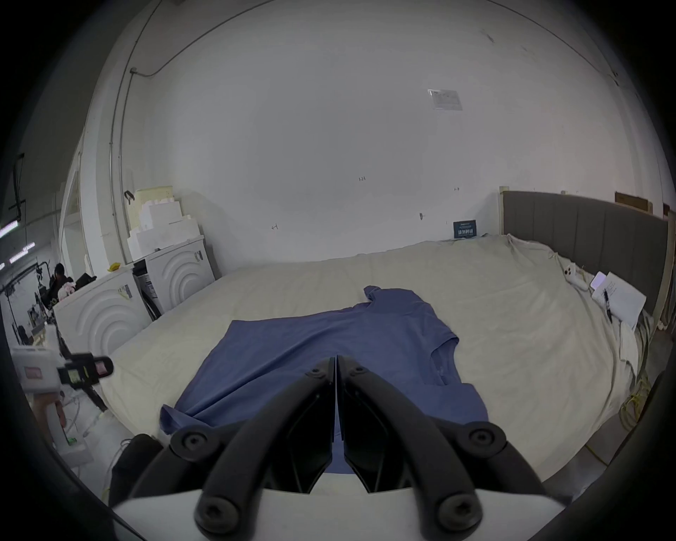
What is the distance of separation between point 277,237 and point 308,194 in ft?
1.216

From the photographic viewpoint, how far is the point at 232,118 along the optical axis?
3.494ft

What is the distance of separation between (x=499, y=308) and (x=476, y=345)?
17.1cm

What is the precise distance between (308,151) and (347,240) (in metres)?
0.634

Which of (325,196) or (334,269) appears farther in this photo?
(325,196)

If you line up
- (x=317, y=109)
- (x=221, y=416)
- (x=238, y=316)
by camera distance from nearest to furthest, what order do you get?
(x=221, y=416), (x=238, y=316), (x=317, y=109)

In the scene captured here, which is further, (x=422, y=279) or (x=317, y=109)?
(x=317, y=109)

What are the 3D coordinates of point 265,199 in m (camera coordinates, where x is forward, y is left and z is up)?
(1.263, 0.499, 0.493)

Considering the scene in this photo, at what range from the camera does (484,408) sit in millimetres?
213

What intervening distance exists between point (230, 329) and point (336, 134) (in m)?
1.198

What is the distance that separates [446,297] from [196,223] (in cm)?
170.5

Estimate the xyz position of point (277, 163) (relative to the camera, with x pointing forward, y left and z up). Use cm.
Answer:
(116.9, 39.9, 70.9)

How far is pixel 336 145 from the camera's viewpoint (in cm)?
109.1

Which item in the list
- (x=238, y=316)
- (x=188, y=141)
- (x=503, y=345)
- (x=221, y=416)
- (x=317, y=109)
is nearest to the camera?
(x=221, y=416)

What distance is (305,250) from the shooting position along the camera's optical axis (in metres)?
1.345

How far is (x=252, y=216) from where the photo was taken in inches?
51.77

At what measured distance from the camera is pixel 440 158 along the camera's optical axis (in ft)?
3.373

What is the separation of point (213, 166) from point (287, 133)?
2.128 ft

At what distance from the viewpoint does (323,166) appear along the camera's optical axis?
3.761 ft

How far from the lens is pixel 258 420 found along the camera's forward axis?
0.051m

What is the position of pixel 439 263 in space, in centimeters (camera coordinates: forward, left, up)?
(80.3, -43.9, 3.1)

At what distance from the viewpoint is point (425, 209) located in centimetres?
115.3

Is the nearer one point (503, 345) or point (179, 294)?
point (503, 345)
